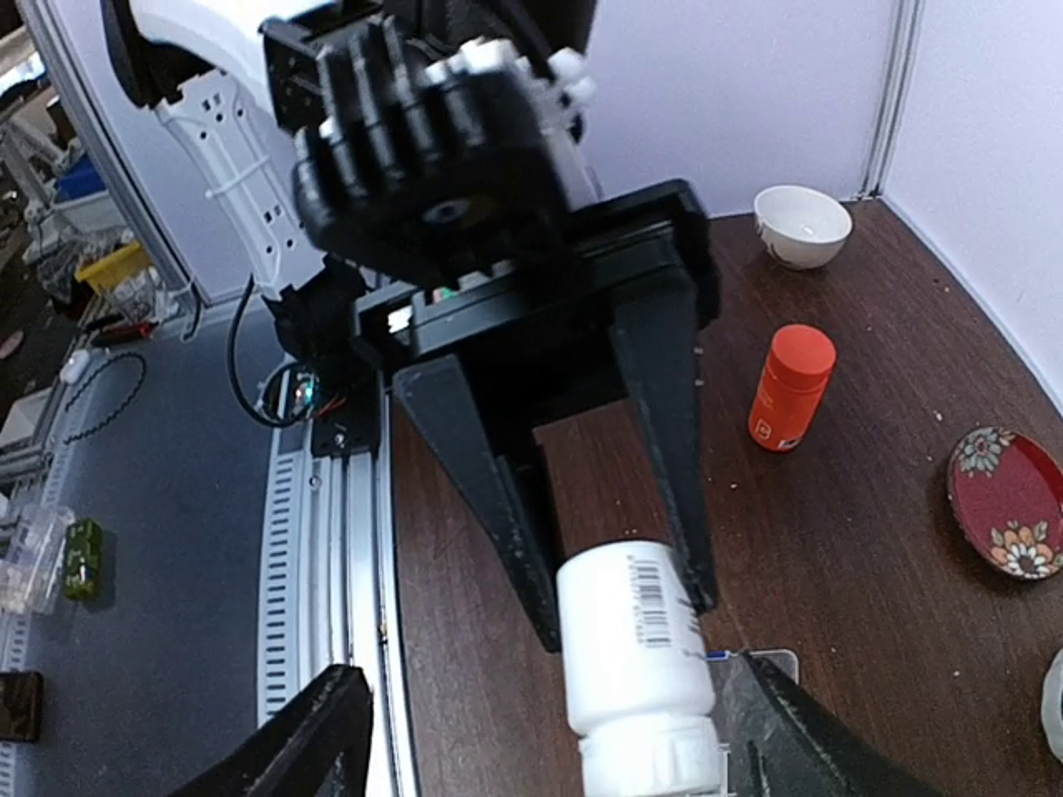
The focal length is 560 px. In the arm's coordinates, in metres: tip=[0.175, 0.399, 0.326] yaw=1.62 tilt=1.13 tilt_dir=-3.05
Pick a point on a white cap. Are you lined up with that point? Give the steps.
White cap: pixel (658, 754)
Where the gripper would land if lowered straight down: (556, 709)
Gap right in the picture ≈ 0.019 m
Gap up in the picture ≈ -0.012 m
Picture right, in the arm's axes = (cos(yaw), sin(yaw)) = (cos(1.62), sin(1.62)) = (-0.049, 0.999)
Picture up, in the arm's axes = (-sin(yaw), cos(yaw)) = (-0.999, -0.049)
Move = gap right * picture right + gap up * picture up = 0.019 * (-0.049, 0.999) + (-0.012) * (-0.999, -0.049) = (0.011, 0.020) m
New position = tip + move = (0.175, 0.399) + (0.011, 0.020) = (0.186, 0.419) m
Length of the move = sqrt(0.011^2 + 0.020^2) = 0.023 m
Lined up (within 0.02 m)? 0.023 >= 0.02, so no
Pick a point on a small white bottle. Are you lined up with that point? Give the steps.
Small white bottle: pixel (640, 696)
Where the gripper would land if lowered straight down: (556, 709)
Gap right in the picture ≈ 0.017 m
Gap up in the picture ≈ 0.000 m
Picture right, in the arm's axes = (cos(yaw), sin(yaw)) = (cos(1.62), sin(1.62)) = (-0.049, 0.999)
Picture up, in the arm's axes = (-sin(yaw), cos(yaw)) = (-0.999, -0.049)
Move = gap right * picture right + gap up * picture up = 0.017 * (-0.049, 0.999) + 0.000 * (-0.999, -0.049) = (-0.001, 0.017) m
New position = tip + move = (0.175, 0.399) + (-0.001, 0.017) = (0.174, 0.416) m
Length of the move = sqrt((-0.001)^2 + 0.017^2) = 0.017 m
Lined up (within 0.02 m)? 0.017 < 0.02, so yes
